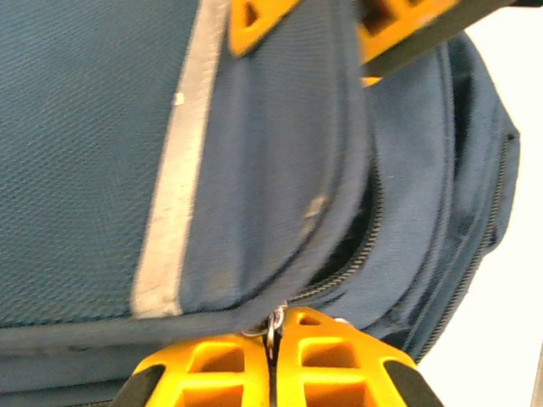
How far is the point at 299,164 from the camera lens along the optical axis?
7.0 cm

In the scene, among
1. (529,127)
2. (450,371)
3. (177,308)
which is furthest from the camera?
(529,127)

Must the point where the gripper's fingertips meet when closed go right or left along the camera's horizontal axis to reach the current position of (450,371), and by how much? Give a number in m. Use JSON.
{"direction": "right", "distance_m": 0.104}

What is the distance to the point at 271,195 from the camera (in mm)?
72

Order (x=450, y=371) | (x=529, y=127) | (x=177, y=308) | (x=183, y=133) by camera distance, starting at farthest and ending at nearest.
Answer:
(x=529, y=127)
(x=450, y=371)
(x=183, y=133)
(x=177, y=308)

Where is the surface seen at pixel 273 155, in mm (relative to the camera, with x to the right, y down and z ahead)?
(1, -10, 76)

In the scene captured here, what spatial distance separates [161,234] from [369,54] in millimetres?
69

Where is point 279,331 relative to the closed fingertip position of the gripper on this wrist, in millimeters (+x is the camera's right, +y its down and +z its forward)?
(2, -4, -19)

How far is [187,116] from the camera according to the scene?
0.311ft

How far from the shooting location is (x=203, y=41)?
0.349 ft

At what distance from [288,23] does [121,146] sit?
5.7cm

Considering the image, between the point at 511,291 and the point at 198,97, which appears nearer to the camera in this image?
the point at 198,97

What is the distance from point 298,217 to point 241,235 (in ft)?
0.05

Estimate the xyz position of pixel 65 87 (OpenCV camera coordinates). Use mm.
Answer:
(-66, -37, 106)

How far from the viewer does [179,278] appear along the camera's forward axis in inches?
2.82

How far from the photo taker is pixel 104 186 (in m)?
0.09

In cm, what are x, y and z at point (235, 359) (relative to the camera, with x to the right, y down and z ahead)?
(-0.7, 3.5, 7.3)

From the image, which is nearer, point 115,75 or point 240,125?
point 240,125

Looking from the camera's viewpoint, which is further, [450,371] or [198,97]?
[450,371]

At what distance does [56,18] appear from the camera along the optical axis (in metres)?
0.12

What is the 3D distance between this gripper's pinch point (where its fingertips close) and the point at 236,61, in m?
0.07

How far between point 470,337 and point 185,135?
0.20 meters

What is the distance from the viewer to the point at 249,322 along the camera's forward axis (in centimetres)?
6.5

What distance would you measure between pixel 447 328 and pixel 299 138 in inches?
7.19

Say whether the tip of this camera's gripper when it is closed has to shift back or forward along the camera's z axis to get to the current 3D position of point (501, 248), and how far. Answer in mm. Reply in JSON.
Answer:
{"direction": "forward", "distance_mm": 122}

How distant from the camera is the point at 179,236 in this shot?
0.08 metres
